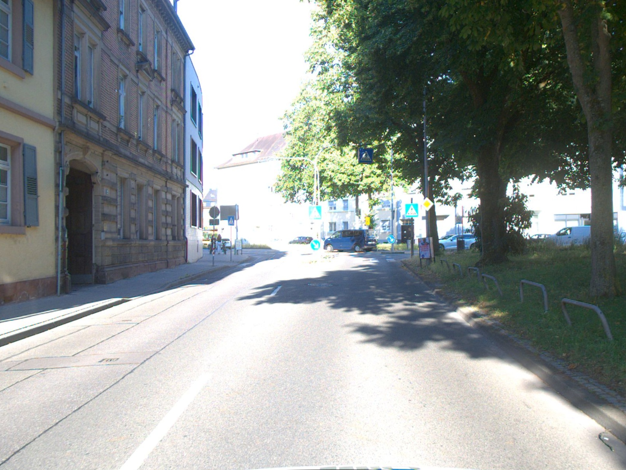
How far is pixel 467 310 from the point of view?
1216cm

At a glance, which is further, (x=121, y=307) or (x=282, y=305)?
(x=121, y=307)

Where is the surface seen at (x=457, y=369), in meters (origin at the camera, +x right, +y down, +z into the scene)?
(1.65, 1.47, 7.21)

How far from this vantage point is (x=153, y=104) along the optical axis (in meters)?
27.8

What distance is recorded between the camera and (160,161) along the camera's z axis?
29.1m

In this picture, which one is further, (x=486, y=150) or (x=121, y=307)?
(x=486, y=150)

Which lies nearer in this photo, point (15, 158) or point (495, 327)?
point (495, 327)

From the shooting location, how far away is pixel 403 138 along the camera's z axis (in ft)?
109

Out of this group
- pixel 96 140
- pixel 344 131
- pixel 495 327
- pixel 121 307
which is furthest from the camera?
pixel 344 131

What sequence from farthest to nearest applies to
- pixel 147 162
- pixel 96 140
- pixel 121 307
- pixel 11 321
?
pixel 147 162 → pixel 96 140 → pixel 121 307 → pixel 11 321

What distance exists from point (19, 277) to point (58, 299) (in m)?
1.09

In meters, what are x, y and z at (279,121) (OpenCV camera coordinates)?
(-3.72, -11.99, 70.03)

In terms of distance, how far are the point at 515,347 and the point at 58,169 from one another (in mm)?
13100

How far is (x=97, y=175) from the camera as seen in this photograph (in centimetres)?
2048

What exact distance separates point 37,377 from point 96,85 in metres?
14.9

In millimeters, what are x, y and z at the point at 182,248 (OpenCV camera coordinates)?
(-6957, 684, 34165)

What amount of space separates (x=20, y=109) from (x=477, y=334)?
11450mm

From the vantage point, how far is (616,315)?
939 centimetres

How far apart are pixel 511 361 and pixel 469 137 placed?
14426mm

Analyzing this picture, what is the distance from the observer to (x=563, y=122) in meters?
20.1

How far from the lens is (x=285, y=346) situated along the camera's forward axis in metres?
8.64

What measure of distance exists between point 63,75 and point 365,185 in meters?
44.1

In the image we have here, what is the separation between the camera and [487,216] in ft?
70.0
